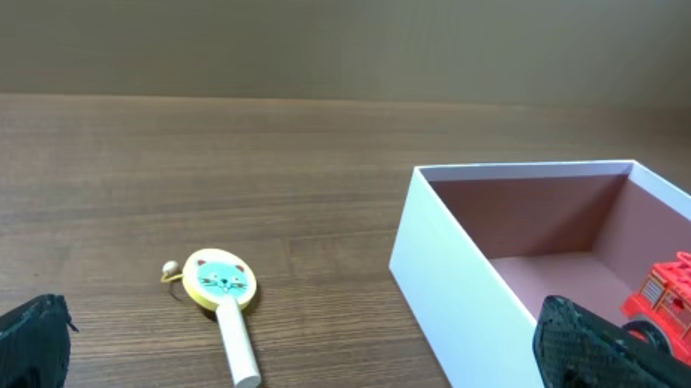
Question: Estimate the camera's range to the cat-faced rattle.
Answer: 31.2cm.

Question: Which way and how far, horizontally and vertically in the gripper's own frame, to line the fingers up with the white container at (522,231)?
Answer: Right by 16.9cm, down by 15.4cm.

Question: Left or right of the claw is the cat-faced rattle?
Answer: Left.

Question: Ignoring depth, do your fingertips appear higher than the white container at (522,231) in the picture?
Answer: No.

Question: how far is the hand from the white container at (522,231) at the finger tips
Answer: 33.3cm.

